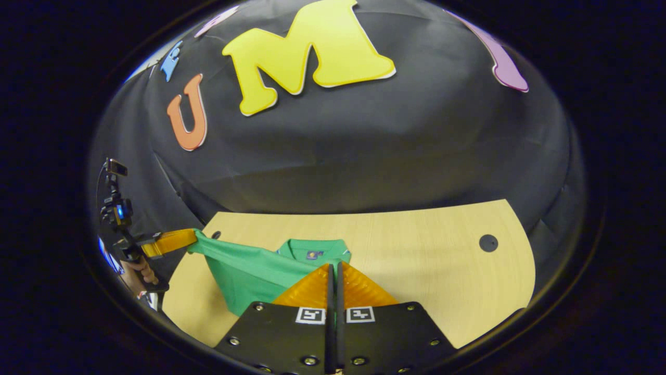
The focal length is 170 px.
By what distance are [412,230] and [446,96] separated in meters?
0.332

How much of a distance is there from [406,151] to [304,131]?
211 millimetres

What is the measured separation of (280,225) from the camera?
1.575 ft

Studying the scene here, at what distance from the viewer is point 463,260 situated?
0.234 m

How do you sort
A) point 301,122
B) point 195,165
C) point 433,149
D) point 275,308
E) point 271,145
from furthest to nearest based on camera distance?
1. point 195,165
2. point 271,145
3. point 301,122
4. point 433,149
5. point 275,308

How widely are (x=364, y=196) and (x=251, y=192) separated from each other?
350 mm

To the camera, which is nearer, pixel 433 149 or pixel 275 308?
pixel 275 308

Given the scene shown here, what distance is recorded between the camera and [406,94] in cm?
22.0

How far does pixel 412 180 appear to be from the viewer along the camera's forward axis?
1.119 feet

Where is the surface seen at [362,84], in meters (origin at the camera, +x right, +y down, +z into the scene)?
(0.050, -0.215, 0.230)

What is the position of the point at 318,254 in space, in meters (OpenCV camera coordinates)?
(-0.035, 0.164, 0.364)

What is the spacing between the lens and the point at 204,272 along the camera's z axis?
0.345m

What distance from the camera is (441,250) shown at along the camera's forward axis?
277 mm

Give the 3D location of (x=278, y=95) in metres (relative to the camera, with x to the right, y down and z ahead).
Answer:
(-0.114, -0.227, 0.276)

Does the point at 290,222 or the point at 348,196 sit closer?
the point at 348,196

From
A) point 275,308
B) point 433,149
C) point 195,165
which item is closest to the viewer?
point 275,308

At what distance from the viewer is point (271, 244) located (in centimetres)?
42.0

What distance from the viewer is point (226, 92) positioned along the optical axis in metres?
0.282

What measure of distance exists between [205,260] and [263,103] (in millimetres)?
573

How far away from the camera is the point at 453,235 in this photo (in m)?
0.295

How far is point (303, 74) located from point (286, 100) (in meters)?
0.073

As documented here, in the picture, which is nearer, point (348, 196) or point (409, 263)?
point (409, 263)

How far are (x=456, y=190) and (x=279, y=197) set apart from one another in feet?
1.596
